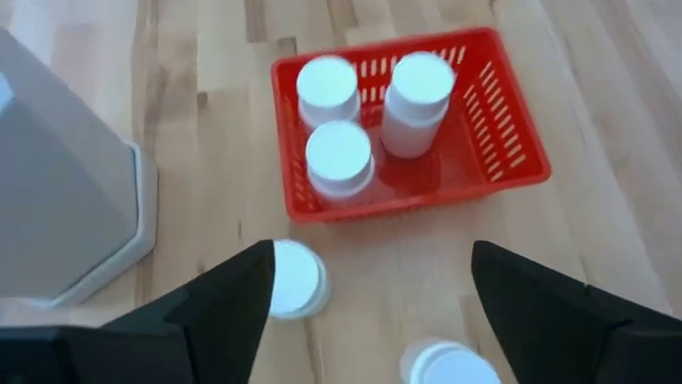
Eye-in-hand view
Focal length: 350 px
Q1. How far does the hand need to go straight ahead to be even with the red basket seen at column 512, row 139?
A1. Approx. 12.9 centimeters.

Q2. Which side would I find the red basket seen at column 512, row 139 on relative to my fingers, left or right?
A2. Right, judging by the image.

